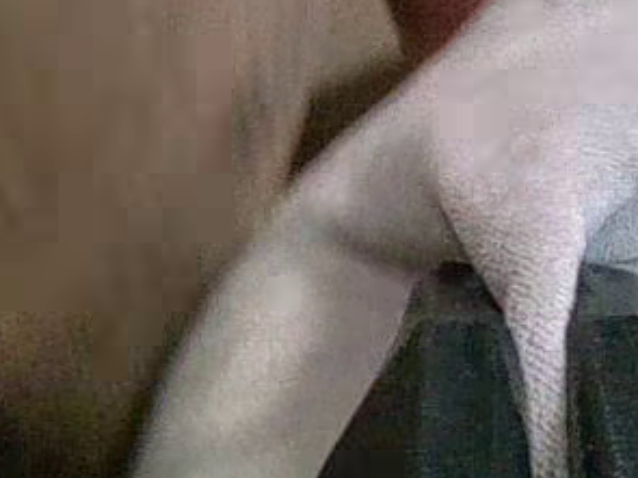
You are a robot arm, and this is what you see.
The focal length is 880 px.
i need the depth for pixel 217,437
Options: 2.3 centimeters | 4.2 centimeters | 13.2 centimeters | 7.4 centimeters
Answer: 13.2 centimeters
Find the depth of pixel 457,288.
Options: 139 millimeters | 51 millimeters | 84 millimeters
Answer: 84 millimeters
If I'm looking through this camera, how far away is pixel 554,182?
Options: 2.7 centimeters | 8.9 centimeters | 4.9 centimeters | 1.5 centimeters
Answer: 8.9 centimeters
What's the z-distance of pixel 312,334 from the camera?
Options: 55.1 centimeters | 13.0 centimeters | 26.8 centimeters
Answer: 13.0 centimeters
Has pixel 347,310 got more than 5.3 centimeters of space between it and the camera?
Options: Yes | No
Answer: Yes
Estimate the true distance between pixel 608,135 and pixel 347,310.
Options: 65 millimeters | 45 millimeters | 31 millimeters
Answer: 45 millimeters
